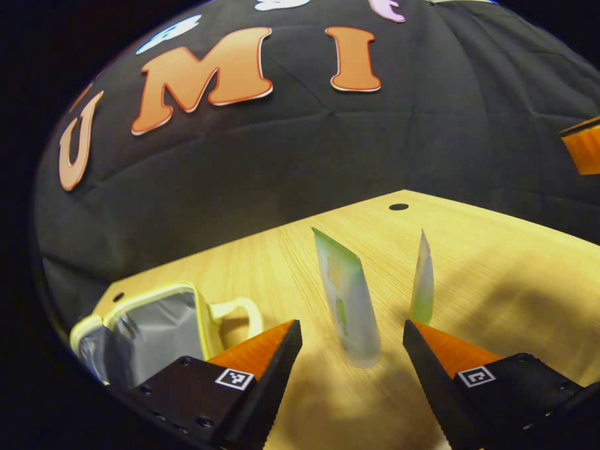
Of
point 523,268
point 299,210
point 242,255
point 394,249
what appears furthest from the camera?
point 299,210

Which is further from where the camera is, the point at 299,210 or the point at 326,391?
the point at 299,210

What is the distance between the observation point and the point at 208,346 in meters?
0.169

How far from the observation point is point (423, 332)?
9.8 centimetres

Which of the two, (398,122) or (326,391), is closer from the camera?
(326,391)

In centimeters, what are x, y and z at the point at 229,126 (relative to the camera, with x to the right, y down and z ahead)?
(-19.5, -27.7, 47.3)

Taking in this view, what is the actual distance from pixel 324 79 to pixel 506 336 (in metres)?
0.721

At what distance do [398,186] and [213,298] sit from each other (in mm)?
656

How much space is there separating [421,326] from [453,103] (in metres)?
0.733

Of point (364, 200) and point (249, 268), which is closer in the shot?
point (249, 268)

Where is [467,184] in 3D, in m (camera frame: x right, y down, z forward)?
(0.518, -0.157, 0.512)

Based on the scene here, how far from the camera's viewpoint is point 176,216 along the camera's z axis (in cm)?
53.9

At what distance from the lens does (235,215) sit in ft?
1.926

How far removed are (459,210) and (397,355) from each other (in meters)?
0.459

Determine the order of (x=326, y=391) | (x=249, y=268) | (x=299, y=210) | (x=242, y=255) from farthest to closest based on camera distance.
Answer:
(x=299, y=210)
(x=242, y=255)
(x=249, y=268)
(x=326, y=391)

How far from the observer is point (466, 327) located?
0.158 m

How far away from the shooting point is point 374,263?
33.7 cm

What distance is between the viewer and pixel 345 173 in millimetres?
606

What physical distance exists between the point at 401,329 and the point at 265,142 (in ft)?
1.768

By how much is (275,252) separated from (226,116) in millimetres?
403

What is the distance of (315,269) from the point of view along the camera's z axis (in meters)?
0.371

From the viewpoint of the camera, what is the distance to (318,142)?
0.555m

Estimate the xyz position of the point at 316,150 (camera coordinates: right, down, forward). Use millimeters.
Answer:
(36, -235, 565)
